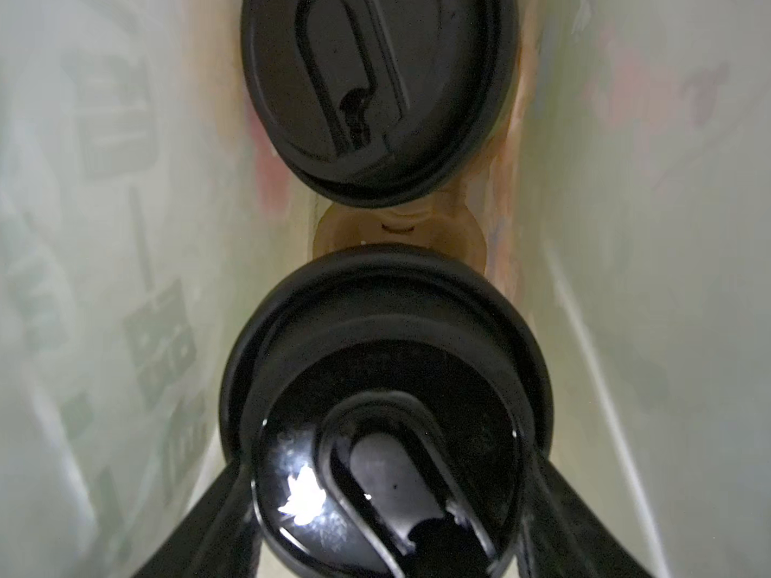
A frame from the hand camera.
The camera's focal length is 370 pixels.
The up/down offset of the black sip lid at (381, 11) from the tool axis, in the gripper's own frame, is 3.8in up.
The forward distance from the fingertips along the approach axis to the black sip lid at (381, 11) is 1.9in.
